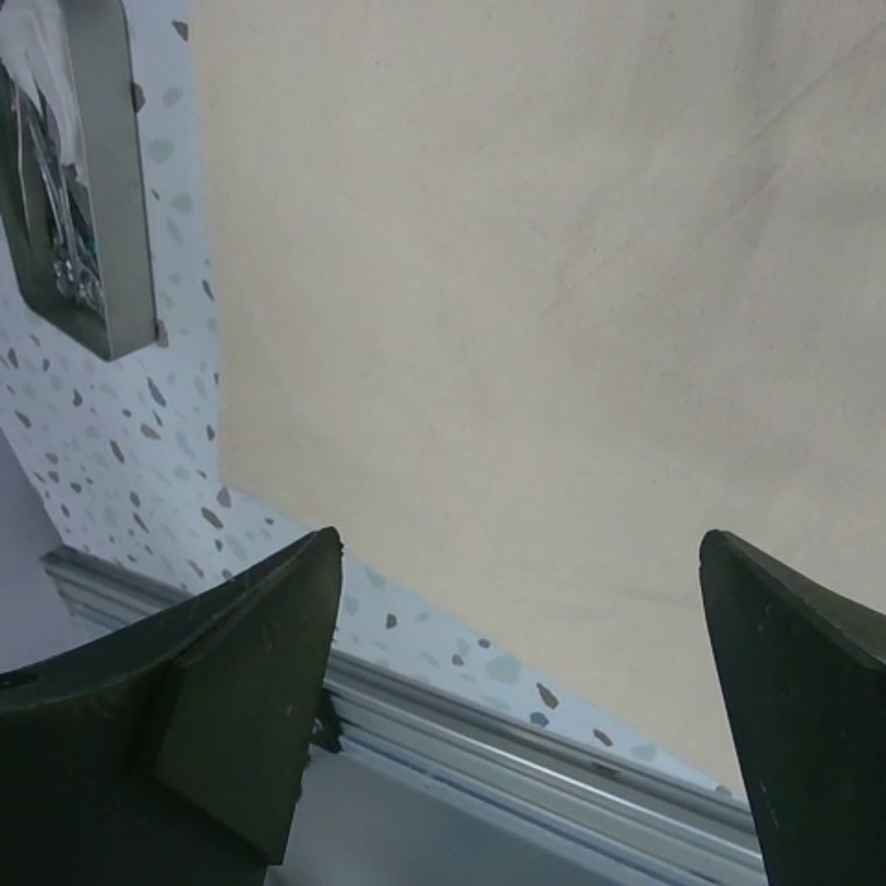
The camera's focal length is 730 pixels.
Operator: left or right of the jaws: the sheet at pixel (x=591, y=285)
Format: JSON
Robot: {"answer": "right"}
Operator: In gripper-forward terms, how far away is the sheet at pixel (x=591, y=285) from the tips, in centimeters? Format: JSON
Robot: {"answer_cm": 14.2}
